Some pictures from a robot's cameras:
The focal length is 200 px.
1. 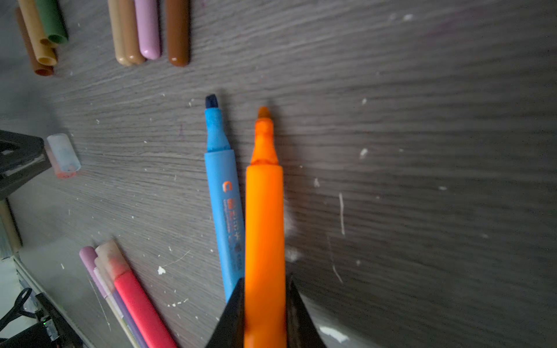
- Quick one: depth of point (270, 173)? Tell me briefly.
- It's about 7.4 cm away.
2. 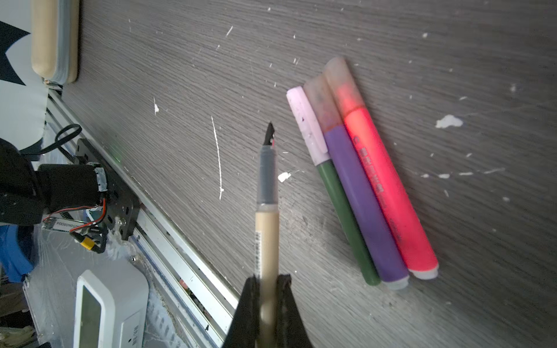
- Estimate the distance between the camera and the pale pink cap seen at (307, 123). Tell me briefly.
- 13.7 cm.
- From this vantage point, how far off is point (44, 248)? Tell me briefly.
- Around 46.9 cm.
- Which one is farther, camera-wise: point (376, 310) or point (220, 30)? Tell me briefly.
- Point (220, 30).
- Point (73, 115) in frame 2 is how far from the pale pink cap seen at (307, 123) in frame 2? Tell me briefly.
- Looks like 46.8 cm.
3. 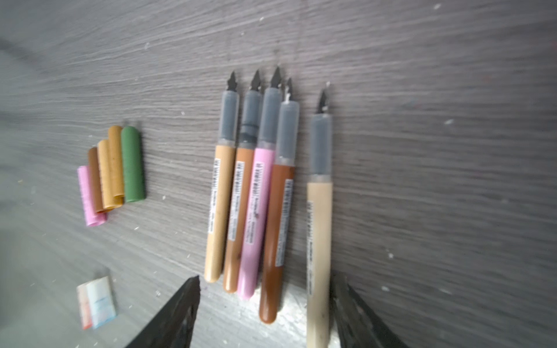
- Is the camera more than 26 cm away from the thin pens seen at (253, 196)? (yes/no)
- no
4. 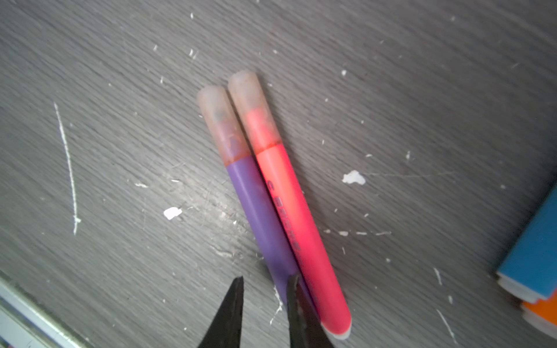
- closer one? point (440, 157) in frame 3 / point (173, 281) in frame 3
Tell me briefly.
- Point (440, 157) in frame 3 is closer to the camera.
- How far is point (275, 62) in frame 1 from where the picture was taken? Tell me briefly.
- 8.4 cm, roughly.
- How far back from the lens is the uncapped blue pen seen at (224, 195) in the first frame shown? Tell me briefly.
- It's roughly 9.6 cm from the lens.
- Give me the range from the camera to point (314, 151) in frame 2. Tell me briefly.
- The camera is 13.6 cm from point (314, 151) in frame 2.
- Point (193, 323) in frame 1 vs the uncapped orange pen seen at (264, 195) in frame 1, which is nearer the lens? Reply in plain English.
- The uncapped orange pen seen at (264, 195) in frame 1, I think.
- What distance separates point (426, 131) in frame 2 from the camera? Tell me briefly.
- Looks like 11.5 cm.
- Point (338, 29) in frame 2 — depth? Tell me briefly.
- Depth: 13.7 cm.
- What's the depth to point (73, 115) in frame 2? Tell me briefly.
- Point (73, 115) in frame 2 sits about 37.2 cm away.
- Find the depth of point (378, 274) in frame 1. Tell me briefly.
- Maybe 7.9 cm.
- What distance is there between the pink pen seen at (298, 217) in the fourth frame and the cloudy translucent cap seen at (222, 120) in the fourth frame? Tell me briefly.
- About 5.7 cm apart.
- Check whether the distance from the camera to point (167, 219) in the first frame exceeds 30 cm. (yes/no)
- no
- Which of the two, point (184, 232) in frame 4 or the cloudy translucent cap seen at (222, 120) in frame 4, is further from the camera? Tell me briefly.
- Point (184, 232) in frame 4.
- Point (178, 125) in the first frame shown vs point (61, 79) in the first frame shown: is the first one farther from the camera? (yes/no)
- no
